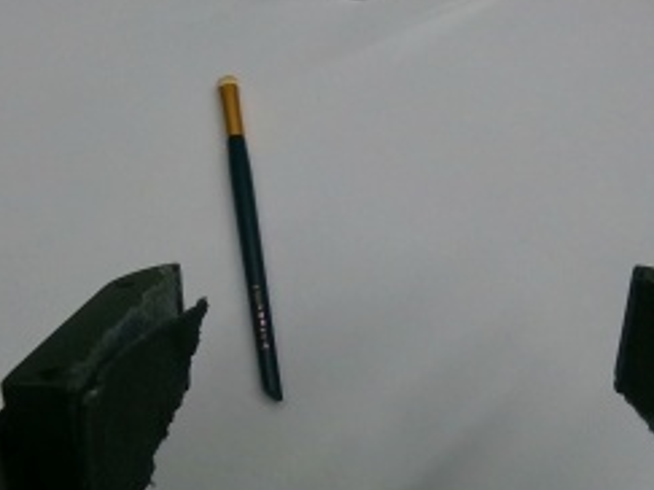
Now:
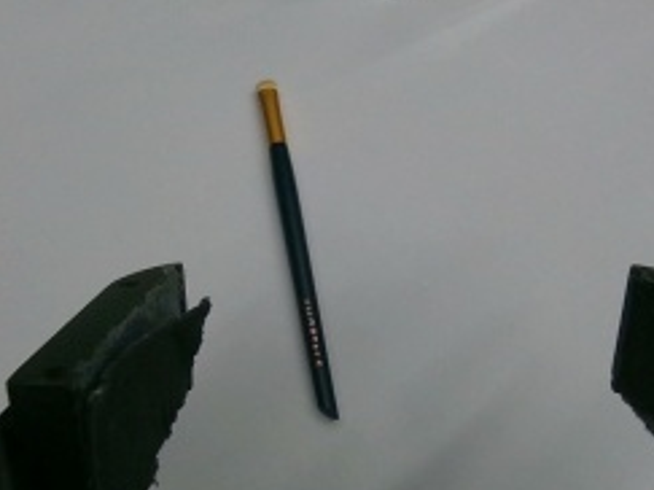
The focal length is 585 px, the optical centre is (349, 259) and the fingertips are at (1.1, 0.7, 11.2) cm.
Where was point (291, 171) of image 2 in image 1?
[248, 163]
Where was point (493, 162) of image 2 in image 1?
[453, 159]
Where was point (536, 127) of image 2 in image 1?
[497, 126]
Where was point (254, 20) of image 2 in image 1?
[218, 19]
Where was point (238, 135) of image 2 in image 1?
[198, 130]
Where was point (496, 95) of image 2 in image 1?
[457, 94]
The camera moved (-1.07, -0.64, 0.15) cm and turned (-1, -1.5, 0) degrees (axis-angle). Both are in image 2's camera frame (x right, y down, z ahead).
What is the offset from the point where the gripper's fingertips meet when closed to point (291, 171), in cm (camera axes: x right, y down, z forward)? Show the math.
Same point in image 1: (248, 163)
Lens distortion: small
With the camera's turn undone = (248, 163) rotated by (1, 1.5, 0) degrees = (263, 153)
Disparity in x = 263 - 291 = -28 px
Pixels from centre = 263 - 349 = -86 px
Depth = (focal length × move right - pixels from centre × move ahead) / disparity = (585 × (-1.07) - (-86) × 0.15) / (-28) = (-625.95 - (-12.9)) / (-28) = -613.05 / (-28) = 21.9 cm
Right of the camera = (x - centre x) × depth / focal length = (291 - 349) × 21.9 / 585 = -2.2 cm
Down from the camera = (y - centre y) × depth / focal length = (171 - 259) × 21.9 / 585 = -3.3 cm
Offset = (right, down, depth) - fingertips = (-2.2, -3.3, 21.9) - (1.1, 0.7, 11.2) = (-3.3, -4.0, 10.7) cm
If I closed now, would that point be between the fingertips? no
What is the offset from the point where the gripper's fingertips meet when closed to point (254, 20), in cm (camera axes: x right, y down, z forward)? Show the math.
Same point in image 1: (218, 19)
Lens distortion: small
With the camera's turn undone = (218, 19) rotated by (1, 1.5, 0) degrees = (233, 8)
Disparity in x = 233 - 254 = -21 px
Pixels from centre = 233 - 349 = -116 px
Depth = (focal length × move right - pixels from centre × move ahead) / disparity = (585 × (-1.07) - (-116) × 0.15) / (-21) = (-625.95 - (-17.4)) / (-21) = -608.55 / (-21) = 29.0 cm
Right of the camera ≈ -4.8 cm
Down from the camera ≈ -12.0 cm
Offset = (right, down, depth) - fingertips = (-4.8, -12.0, 29.0) - (1.1, 0.7, 11.2) = (-5.9, -12.7, 17.8) cm
If I closed now, would that point be between the fingertips? no
